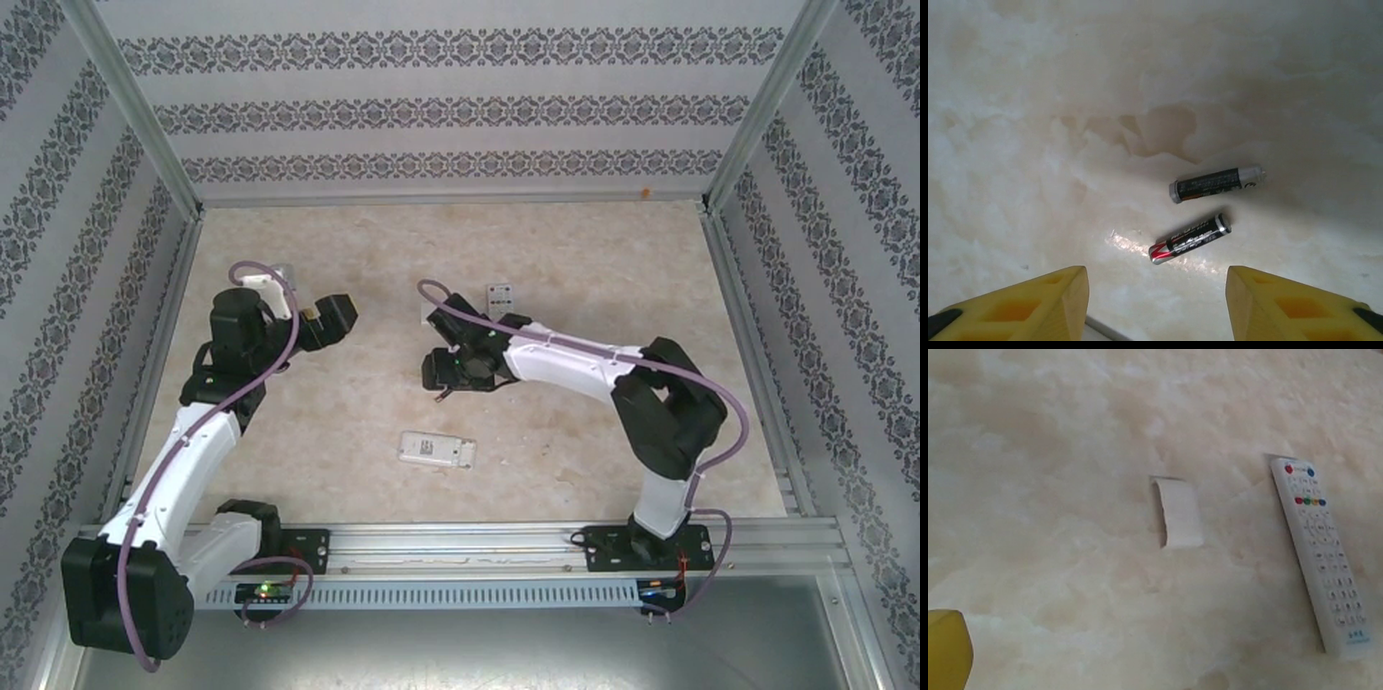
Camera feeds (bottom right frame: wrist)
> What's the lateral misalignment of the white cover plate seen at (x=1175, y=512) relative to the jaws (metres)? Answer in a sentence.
The TCP must translate sideways to align with the white cover plate seen at (x=1175, y=512), by 0.027 m to the left.
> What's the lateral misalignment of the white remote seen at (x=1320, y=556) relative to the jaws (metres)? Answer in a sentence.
The TCP must translate sideways to align with the white remote seen at (x=1320, y=556), by 0.095 m to the right.
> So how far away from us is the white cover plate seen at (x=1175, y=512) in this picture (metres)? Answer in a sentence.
The camera sees the white cover plate seen at (x=1175, y=512) at a depth of 0.370 m.
